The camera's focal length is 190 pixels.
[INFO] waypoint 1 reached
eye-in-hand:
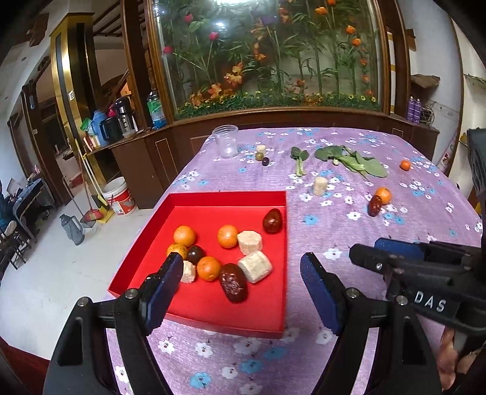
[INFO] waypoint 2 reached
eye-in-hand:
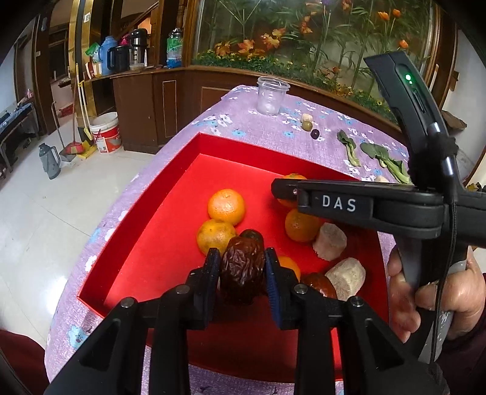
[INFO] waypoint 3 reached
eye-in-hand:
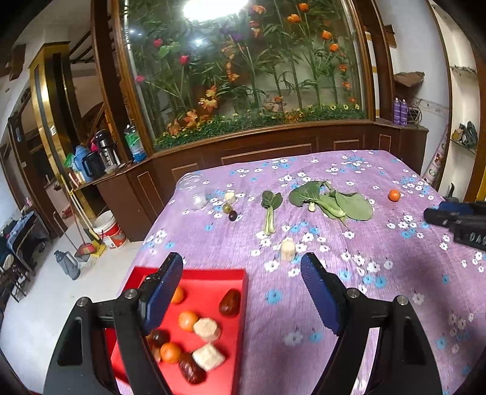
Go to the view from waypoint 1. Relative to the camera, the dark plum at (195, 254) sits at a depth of 0.251 metres.
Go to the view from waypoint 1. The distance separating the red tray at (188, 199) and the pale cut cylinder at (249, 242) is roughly 0.176 metres.
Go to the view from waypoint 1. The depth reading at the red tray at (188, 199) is 0.366 metres.
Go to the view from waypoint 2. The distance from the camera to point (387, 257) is 0.180 metres.
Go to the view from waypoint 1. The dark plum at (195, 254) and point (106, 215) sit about 2.060 metres from each other.
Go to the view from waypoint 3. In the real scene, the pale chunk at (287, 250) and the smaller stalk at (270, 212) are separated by 0.138 metres, point to point.
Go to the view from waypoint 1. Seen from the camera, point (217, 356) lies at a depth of 0.153 metres.
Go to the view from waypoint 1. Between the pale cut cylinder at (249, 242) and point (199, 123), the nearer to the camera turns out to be the pale cut cylinder at (249, 242).
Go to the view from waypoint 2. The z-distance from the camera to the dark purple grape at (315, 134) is 0.350 metres.
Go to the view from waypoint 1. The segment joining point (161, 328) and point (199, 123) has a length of 1.397 metres.
